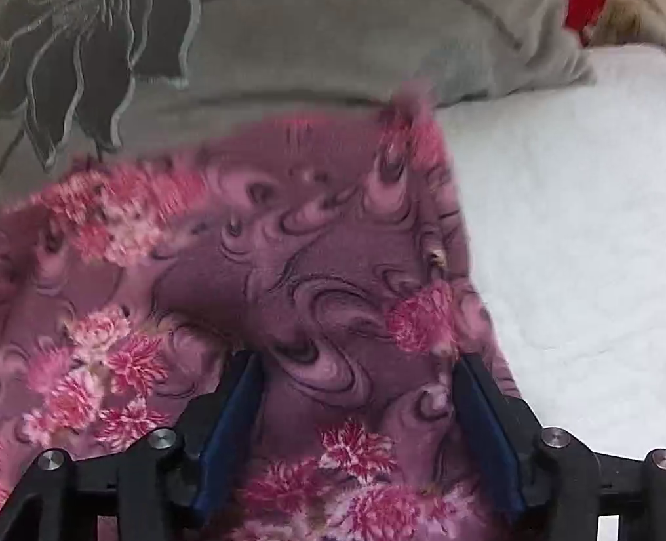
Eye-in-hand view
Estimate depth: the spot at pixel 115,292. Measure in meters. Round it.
It's roughly 0.15 meters from the lens.
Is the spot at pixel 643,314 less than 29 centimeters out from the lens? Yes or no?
yes
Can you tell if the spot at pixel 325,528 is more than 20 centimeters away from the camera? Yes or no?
no
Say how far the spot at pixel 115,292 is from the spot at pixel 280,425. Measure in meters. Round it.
It's about 0.09 meters.
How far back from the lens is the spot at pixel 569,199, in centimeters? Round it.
Estimated at 17 centimeters.
